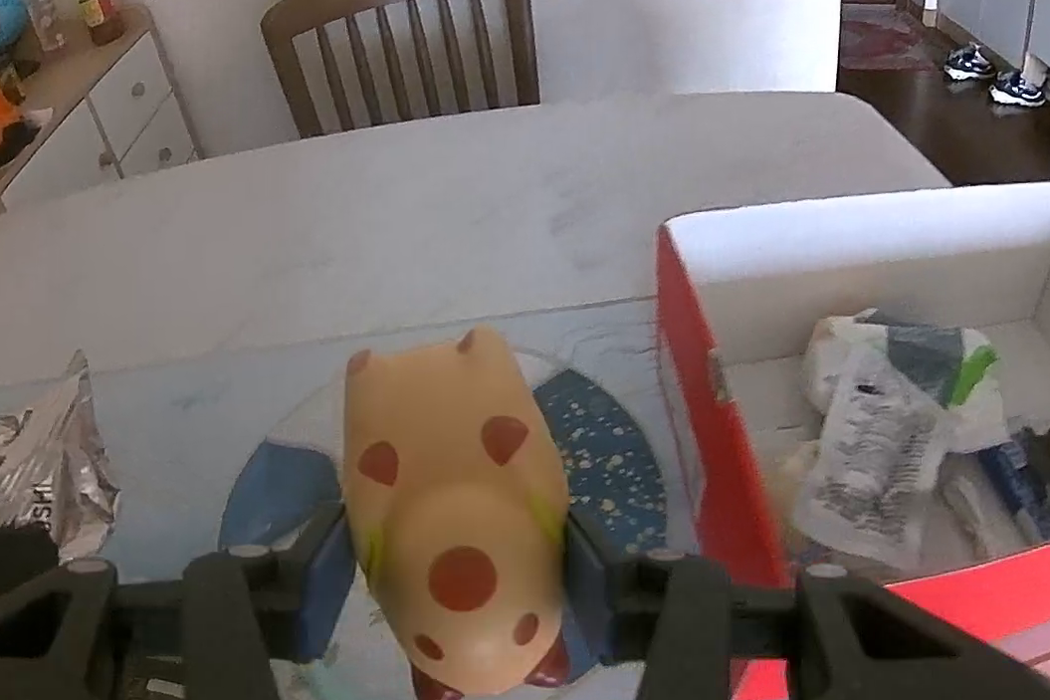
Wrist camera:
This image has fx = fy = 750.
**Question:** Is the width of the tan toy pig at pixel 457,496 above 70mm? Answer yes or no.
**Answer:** no

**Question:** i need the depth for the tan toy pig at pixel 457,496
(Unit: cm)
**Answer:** 12.3cm

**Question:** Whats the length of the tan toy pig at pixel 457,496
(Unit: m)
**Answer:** 0.066m

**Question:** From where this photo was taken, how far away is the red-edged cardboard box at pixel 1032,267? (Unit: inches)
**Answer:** 14.5in

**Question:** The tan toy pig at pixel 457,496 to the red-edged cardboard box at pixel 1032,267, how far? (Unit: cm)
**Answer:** 44.6cm

